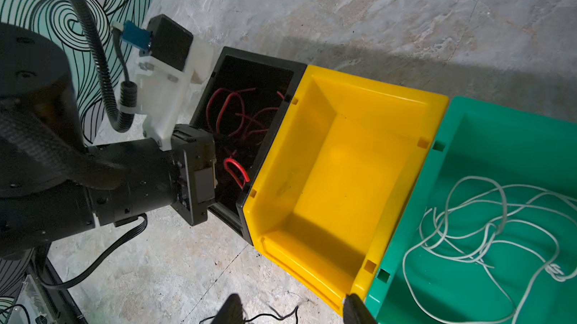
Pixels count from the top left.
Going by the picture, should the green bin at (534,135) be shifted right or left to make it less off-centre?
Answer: Left
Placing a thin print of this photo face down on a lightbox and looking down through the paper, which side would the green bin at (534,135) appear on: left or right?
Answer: Left
